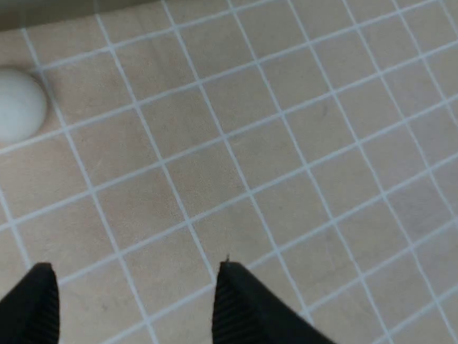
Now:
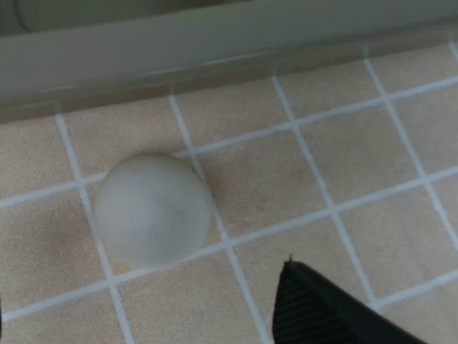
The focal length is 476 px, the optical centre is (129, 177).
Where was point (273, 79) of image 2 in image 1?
[96, 15]
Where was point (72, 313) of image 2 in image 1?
out of view
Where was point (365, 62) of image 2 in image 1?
[162, 2]
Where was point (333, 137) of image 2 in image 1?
[137, 56]
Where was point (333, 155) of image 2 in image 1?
[137, 68]
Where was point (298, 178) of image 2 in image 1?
[113, 84]
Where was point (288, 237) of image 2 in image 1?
[105, 123]
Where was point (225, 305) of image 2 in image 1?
[63, 167]
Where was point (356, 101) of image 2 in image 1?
[154, 30]
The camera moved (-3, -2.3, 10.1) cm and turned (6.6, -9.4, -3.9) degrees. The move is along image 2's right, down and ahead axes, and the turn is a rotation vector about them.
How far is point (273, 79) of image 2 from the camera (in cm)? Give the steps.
In image 1: (96, 15)
Lens distortion: small
Corrected for the turn = (96, 15) rotated by (-6.6, 9.4, 3.9) degrees = (183, 75)
Shift in x = 183 - 273 = -90 px
Pixels from centre = 183 - 129 = 54 px
Depth = (focal length * move right - pixels from centre * move ahead) / shift = (476 * (-3) - 54 * 10.1) / (-90) = (-1428 - 545.4) / (-90) = -1973.4 / (-90) = 21.9 cm
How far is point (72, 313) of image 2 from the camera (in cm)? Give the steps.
In image 1: out of view, so can't triangulate
Depth by eye: about 17.2 cm
